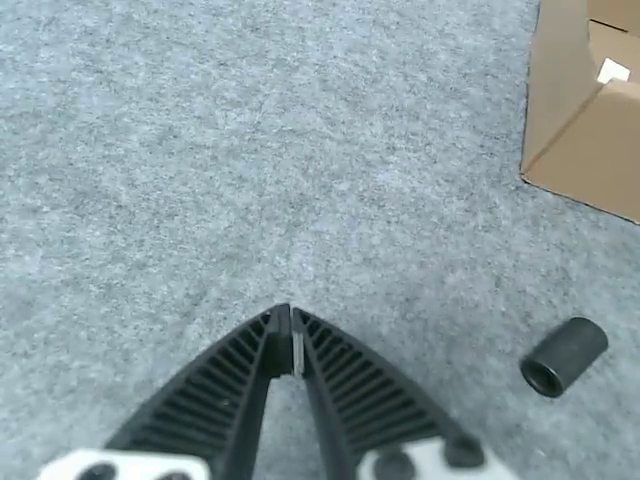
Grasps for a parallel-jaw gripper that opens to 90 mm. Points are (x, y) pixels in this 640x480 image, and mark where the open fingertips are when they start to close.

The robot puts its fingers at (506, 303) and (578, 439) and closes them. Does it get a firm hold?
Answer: Yes

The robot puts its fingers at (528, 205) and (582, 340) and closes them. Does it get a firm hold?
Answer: No

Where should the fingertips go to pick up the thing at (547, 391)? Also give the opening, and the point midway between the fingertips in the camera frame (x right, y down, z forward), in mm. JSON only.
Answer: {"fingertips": [[522, 318], [592, 399]], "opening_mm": 40, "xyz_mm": [101, 50, 191]}

